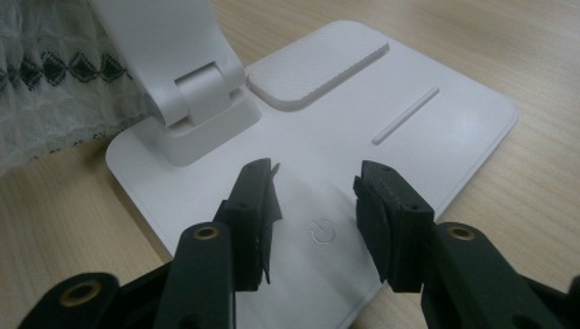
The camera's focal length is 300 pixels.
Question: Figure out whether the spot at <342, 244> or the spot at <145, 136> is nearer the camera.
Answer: spot at <342, 244>

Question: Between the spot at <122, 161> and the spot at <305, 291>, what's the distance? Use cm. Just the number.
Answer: 9.2

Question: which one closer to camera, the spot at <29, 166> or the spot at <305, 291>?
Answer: spot at <305, 291>

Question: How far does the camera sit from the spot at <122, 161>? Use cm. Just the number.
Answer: 12.5

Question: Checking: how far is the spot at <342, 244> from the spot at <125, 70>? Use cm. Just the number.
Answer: 11.3

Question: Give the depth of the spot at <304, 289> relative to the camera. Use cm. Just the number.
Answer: 9.5

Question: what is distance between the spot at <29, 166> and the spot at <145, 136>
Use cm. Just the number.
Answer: 6.8

